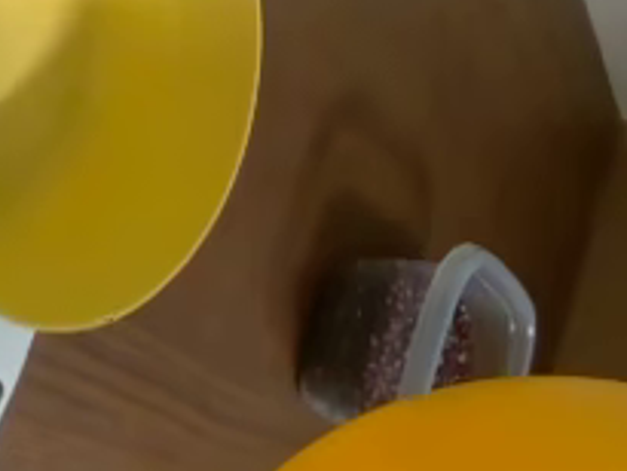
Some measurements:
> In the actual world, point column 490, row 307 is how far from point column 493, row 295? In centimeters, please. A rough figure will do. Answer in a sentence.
The straight-line distance between point column 490, row 307 and point column 493, row 295 is 2 cm.
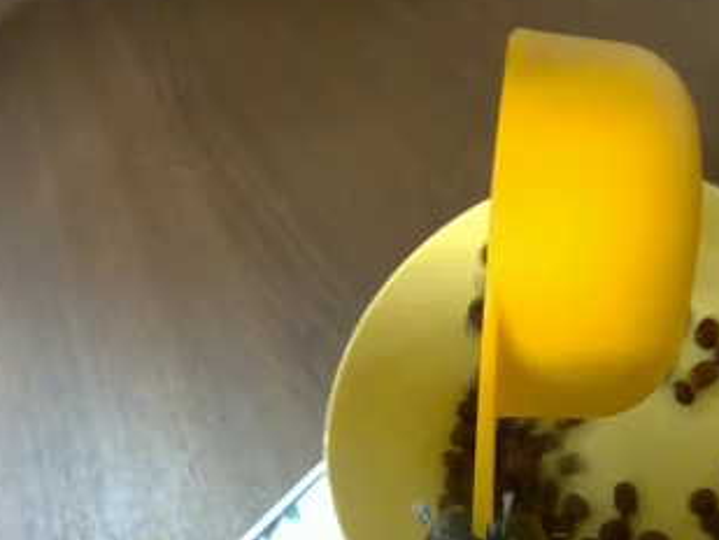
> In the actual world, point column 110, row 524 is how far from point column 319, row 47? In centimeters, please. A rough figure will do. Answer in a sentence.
The straight-line distance between point column 110, row 524 and point column 319, row 47 is 30 cm.
